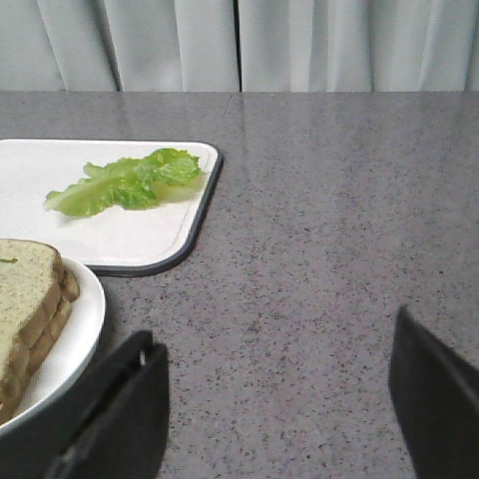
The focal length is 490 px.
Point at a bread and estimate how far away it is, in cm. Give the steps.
Pixel: (13, 289)
Edge pixels: (14, 239), (14, 409)
Apparent size = 409 - 239 = 170 px
Real size ≈ 12.4 cm
Distance from the camera = focal length · real size / apparent size = 490 · 12.4 / 170 = 35.7 cm
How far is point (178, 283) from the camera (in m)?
0.416
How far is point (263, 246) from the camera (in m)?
0.454
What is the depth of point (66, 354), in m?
0.351
